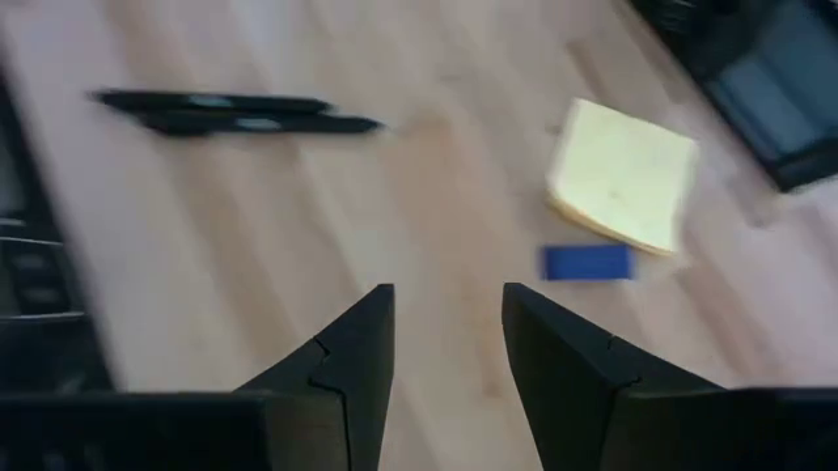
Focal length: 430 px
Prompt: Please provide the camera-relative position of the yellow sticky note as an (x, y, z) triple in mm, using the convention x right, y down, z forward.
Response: [120, -34, 248]

